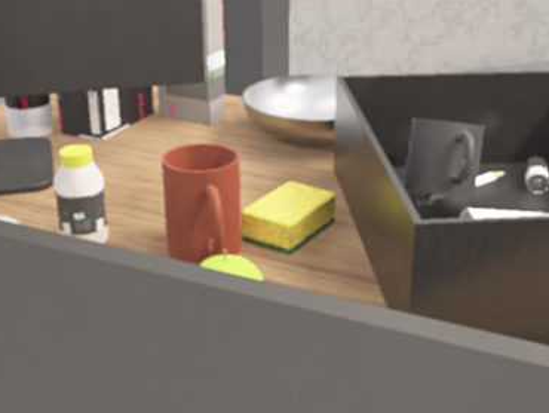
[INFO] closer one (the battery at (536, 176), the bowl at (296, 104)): The battery
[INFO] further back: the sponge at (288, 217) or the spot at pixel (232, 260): The sponge at (288, 217)
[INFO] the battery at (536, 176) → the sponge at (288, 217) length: 31.5 cm
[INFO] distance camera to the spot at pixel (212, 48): 119.0 cm
